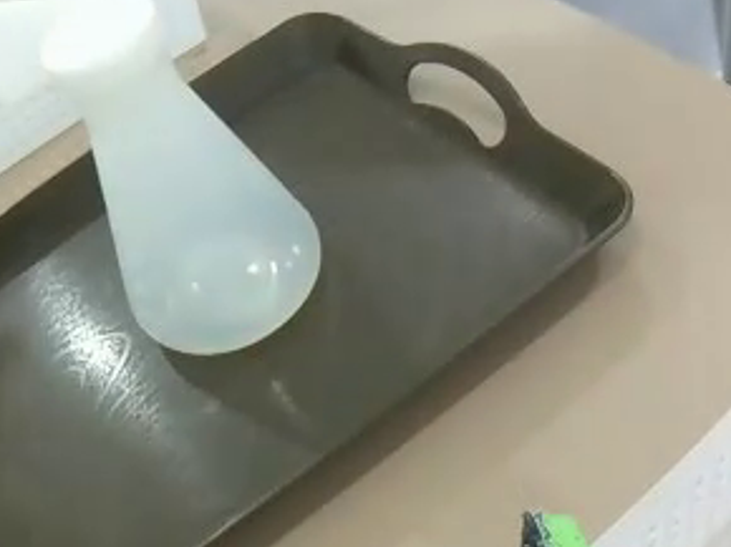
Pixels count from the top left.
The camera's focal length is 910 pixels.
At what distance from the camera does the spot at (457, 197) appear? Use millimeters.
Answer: 487
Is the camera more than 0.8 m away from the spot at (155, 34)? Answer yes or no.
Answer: No
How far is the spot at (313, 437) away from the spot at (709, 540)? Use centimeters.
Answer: 18.0
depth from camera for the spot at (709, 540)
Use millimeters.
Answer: 331
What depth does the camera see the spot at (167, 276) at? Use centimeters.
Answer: 40.8
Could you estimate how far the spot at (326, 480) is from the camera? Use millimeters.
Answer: 396
